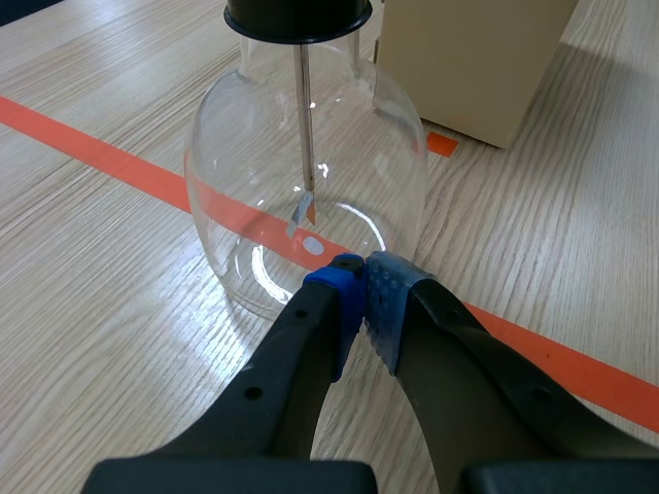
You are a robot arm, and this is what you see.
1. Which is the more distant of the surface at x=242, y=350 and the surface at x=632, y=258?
surface at x=632, y=258
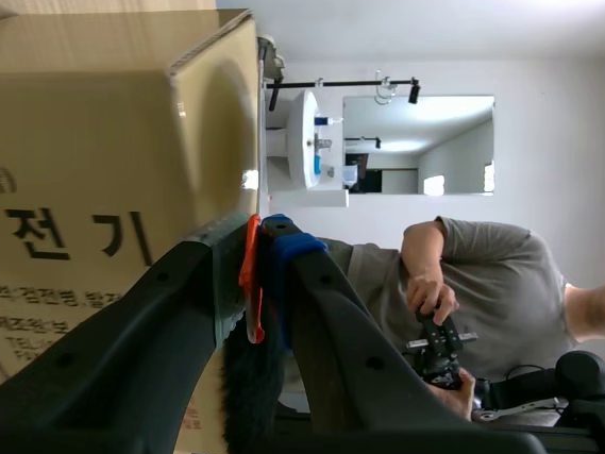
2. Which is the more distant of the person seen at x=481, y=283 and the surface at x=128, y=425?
person seen at x=481, y=283
